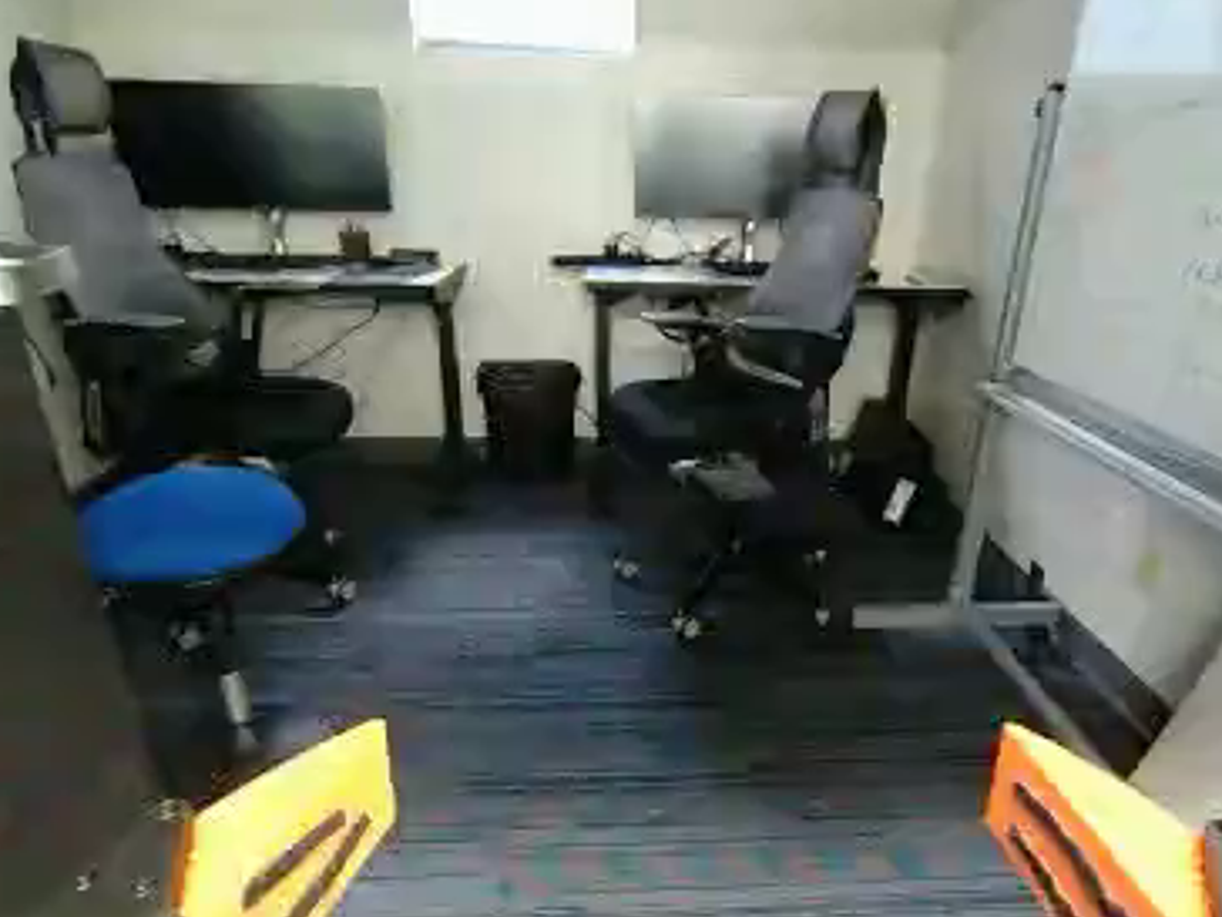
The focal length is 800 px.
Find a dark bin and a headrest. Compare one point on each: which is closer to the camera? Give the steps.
Dark bin: pixel (525, 394), depth: about 286.0 cm
Headrest: pixel (62, 99), depth: about 169.7 cm
Depths: 169.7 < 286.0
Answer: headrest
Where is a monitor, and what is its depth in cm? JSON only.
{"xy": [300, 149], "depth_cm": 255.4}
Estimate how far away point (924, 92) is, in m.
2.777
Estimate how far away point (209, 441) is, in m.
1.814
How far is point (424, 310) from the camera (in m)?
2.962
